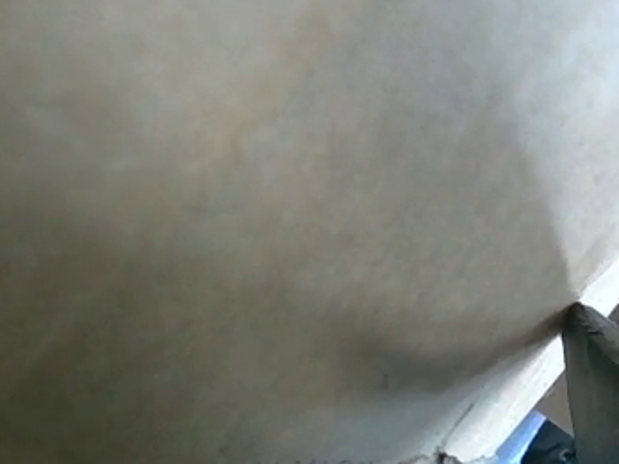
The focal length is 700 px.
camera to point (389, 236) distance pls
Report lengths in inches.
roughly 2.9 in
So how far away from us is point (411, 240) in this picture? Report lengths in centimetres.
roughly 7.8 cm
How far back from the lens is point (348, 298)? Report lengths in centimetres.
roughly 7.6 cm
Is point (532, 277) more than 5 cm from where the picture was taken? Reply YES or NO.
YES
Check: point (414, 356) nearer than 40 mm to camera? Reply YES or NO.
NO
